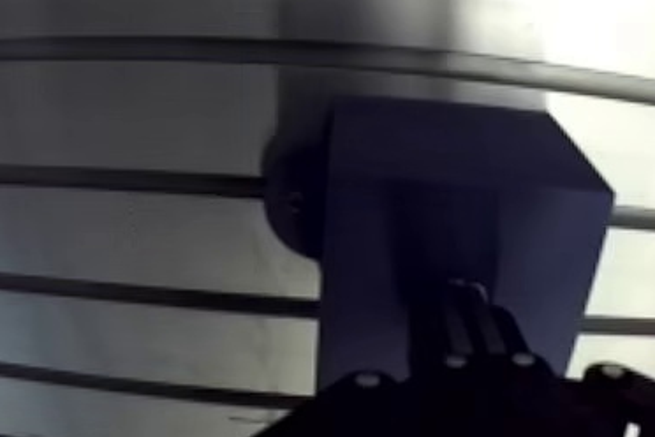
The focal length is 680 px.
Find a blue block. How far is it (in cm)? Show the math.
Position in the image: (471, 198)
Edges: (322, 240), (598, 256)
Size in pixels = √((598 - 322)² + (256 - 240)²) = 276 px
Actual size ≈ 7.4 cm
Distance from the camera = focal length × actual size / size in pixels = 680 × 7.4 / 276 = 18.2 cm
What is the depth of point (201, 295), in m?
0.27
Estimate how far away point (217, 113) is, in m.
0.23
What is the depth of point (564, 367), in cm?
18.9
